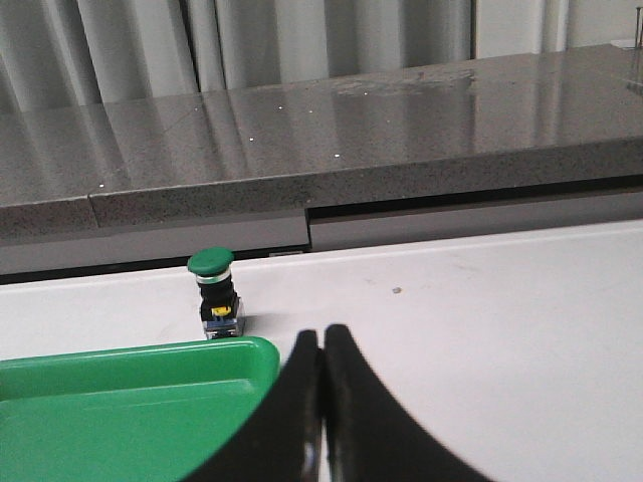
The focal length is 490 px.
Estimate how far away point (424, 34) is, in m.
1.051
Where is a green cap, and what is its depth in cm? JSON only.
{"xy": [211, 261], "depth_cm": 40.5}
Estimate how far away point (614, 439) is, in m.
0.304
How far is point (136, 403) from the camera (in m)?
0.376
